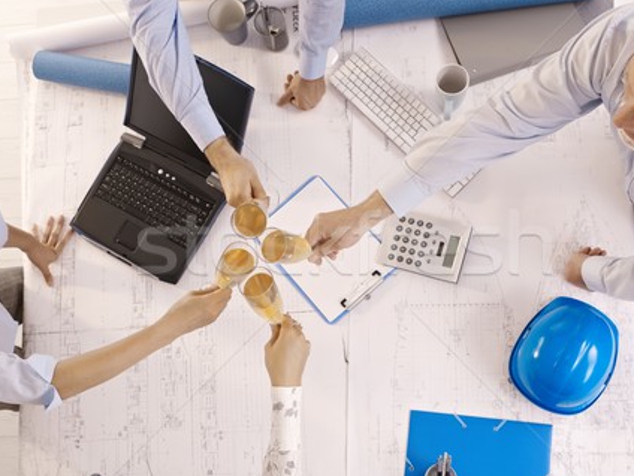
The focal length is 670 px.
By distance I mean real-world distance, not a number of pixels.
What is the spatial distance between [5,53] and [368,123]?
4.99 ft

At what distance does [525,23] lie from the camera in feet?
4.41

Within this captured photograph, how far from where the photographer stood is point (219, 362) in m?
1.28

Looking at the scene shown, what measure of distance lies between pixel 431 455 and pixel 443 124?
1.96 feet

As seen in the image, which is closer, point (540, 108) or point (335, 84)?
point (540, 108)

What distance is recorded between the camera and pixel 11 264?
2.11m

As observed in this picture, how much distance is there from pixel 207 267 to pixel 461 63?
65 cm

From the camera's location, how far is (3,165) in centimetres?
222

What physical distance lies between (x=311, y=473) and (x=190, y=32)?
94 cm

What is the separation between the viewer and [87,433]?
1292 millimetres

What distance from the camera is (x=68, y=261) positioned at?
4.50ft

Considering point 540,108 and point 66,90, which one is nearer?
point 540,108

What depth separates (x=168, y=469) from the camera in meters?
1.26

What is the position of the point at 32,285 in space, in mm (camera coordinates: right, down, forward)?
(-572, 95, 1372)

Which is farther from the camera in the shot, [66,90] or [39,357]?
[66,90]

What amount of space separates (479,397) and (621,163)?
1.71 feet

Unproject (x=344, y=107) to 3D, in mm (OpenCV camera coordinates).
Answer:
(57, -267, 1369)

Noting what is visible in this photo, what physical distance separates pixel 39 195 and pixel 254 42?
55cm

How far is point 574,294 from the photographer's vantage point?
122 centimetres

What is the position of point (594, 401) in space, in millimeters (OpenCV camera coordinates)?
(494, 291, 1173)

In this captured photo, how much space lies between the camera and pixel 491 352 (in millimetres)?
1224
